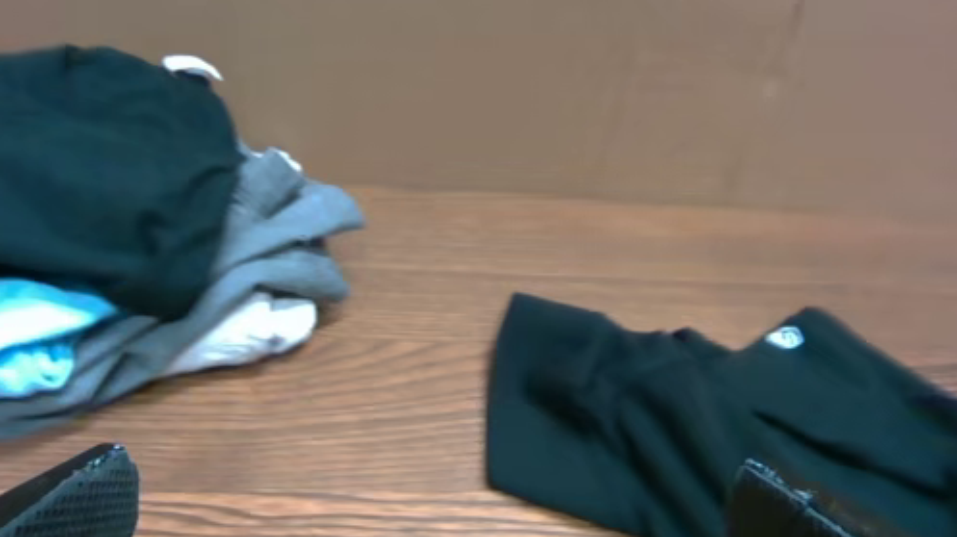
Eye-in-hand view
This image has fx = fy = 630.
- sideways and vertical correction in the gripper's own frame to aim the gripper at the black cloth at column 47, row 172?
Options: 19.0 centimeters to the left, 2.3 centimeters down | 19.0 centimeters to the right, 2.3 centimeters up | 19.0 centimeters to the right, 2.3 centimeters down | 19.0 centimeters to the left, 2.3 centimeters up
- 19.0 centimeters to the left, 2.3 centimeters down
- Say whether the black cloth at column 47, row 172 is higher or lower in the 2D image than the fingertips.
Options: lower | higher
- higher
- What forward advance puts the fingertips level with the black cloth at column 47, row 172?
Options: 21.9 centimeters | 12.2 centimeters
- 21.9 centimeters
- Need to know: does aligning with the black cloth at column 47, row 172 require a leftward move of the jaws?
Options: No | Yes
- Yes
